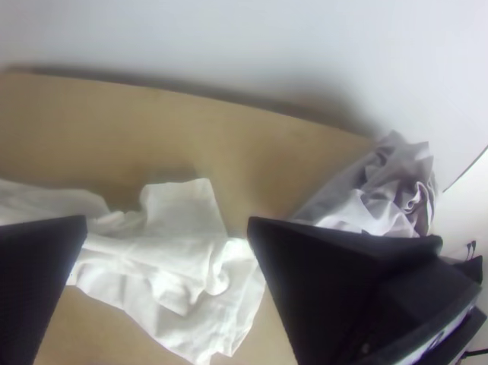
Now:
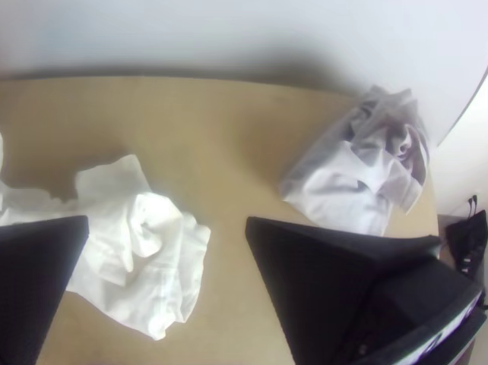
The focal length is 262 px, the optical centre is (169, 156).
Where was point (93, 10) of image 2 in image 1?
[122, 16]
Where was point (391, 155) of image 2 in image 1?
[398, 208]
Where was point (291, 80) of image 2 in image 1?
[310, 112]
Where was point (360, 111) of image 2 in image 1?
[376, 156]
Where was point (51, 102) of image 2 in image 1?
[69, 104]
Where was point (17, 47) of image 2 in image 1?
[39, 41]
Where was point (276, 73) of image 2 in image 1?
[296, 103]
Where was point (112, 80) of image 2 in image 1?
[133, 91]
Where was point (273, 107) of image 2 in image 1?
[290, 141]
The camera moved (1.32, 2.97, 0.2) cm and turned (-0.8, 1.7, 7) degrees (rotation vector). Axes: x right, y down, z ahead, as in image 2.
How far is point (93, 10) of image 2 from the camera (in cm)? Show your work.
Match in image 1: (122, 16)
Lens distortion: too large to triangulate
Depth by eye: about 54.0 cm
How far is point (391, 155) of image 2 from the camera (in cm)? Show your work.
Match in image 1: (398, 208)
Lens distortion: too large to triangulate
Depth by eye: about 24.5 cm
